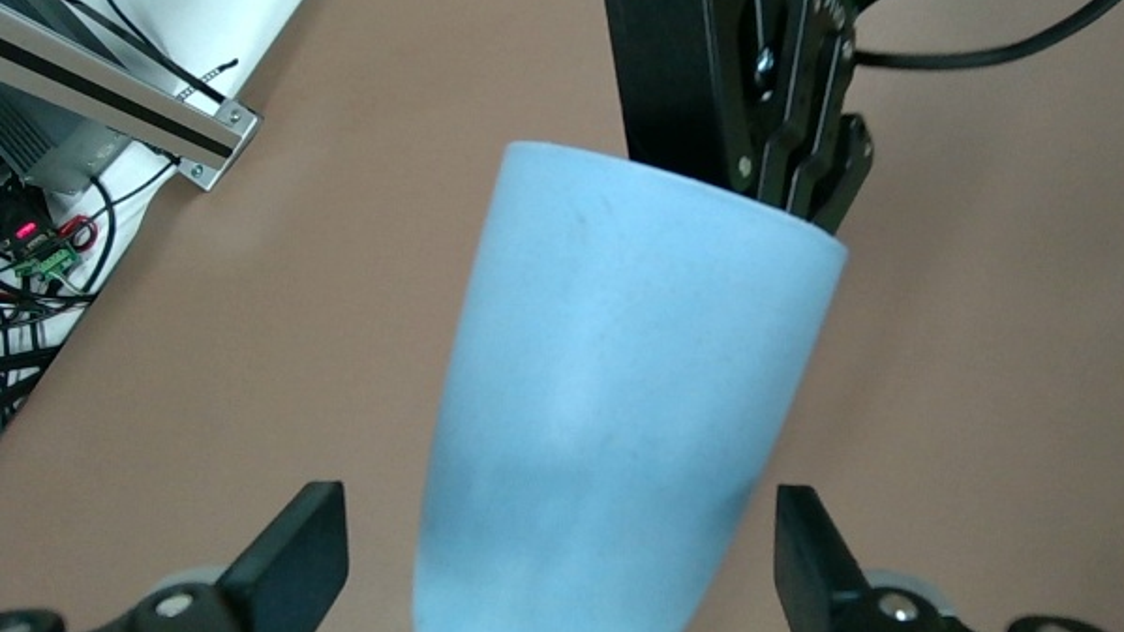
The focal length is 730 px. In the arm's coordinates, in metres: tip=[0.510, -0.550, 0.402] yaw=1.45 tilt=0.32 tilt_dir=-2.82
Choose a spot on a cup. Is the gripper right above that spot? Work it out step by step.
Cup: at (622, 417)
Spot straight below the gripper: (560, 528)
Offset right in the picture ≈ 0.015 m
Offset up in the picture ≈ 0.025 m
Picture right, in the arm's axes = (cos(yaw), sin(yaw)) = (cos(1.45), sin(1.45)) = (0.121, 0.993)
Picture up, in the arm's axes = (-sin(yaw), cos(yaw)) = (-0.993, 0.121)
Move = offset right × picture right + offset up × picture up = 0.015 × (0.121, 0.993) + 0.025 × (-0.993, 0.121) = (-0.023, 0.018) m
Goal = tip + move = (0.510, -0.550) + (-0.023, 0.018) = (0.487, -0.532) m
Length of the move = √((-0.023)² + 0.018²) = 0.029 m
Lined up (within 0.02 m)? 0.029 ≥ 0.02, so no
